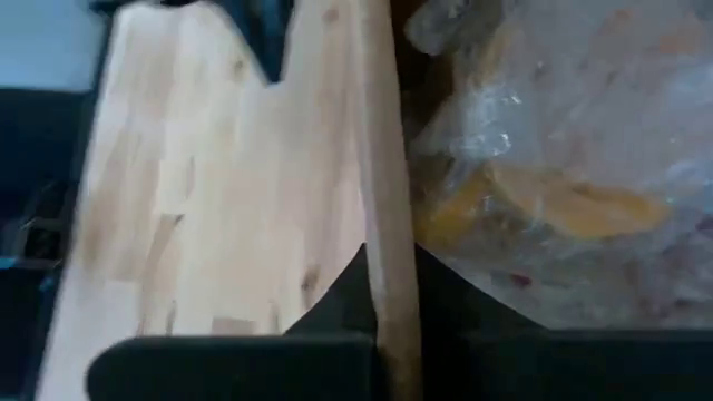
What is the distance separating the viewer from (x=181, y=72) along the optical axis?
43.0 cm

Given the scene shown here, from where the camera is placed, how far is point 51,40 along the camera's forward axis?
478 mm

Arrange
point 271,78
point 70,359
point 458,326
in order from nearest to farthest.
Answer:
1. point 458,326
2. point 271,78
3. point 70,359

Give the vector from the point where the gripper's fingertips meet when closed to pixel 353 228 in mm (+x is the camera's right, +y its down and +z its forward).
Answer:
(-11, 7, 241)

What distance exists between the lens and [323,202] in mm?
362

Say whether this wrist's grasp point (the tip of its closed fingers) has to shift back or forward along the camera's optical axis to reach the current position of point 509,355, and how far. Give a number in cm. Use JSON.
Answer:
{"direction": "back", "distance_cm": 6.7}

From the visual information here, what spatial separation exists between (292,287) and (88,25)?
45.0cm

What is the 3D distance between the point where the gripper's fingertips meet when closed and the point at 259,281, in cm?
27.4

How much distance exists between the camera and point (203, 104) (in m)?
0.414

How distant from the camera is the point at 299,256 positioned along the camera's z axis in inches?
13.93

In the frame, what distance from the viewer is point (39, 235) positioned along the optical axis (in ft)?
1.216

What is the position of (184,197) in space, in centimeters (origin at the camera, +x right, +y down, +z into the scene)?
(-18.4, -0.5, 39.0)

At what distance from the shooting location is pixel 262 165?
0.383 m

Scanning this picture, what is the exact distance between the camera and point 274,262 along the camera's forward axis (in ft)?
1.171

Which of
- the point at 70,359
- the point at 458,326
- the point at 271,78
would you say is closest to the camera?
the point at 458,326

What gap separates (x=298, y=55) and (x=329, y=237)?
21.1 centimetres

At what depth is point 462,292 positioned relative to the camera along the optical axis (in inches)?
2.82

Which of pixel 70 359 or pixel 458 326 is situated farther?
pixel 70 359

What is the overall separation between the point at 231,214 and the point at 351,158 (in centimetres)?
13.8

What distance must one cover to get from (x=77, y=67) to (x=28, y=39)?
100 mm

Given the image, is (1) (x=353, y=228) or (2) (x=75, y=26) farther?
(2) (x=75, y=26)

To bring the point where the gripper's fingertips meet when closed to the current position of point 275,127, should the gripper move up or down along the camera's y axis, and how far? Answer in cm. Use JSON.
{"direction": "up", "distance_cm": 9.9}

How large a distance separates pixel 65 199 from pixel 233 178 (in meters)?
0.206

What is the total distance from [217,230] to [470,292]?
34.6 centimetres

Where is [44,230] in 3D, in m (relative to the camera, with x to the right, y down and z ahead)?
(-0.326, 0.029, 0.375)

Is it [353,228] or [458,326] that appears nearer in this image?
[458,326]

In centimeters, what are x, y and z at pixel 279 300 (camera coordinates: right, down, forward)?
(-7.3, 9.4, 34.8)
